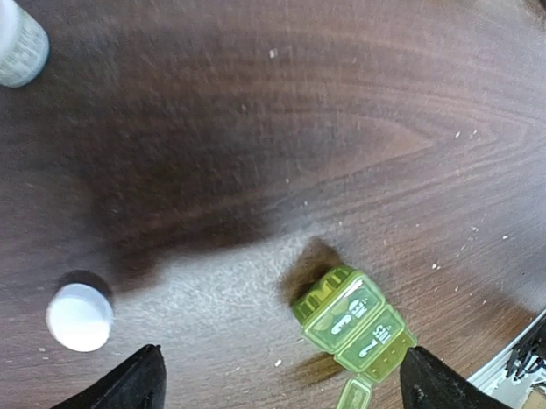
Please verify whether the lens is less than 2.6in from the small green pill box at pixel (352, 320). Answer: nope
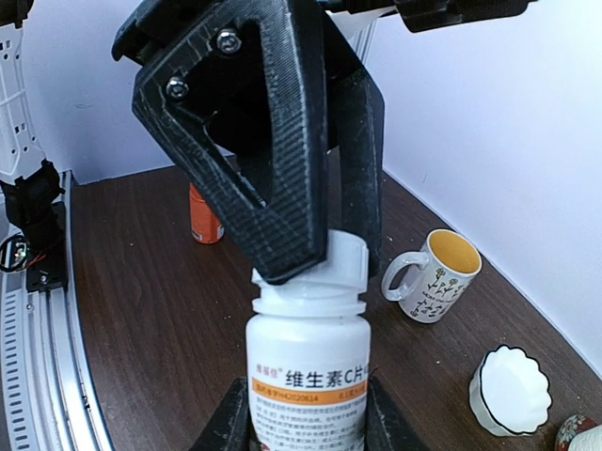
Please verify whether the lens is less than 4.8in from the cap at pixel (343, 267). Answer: yep
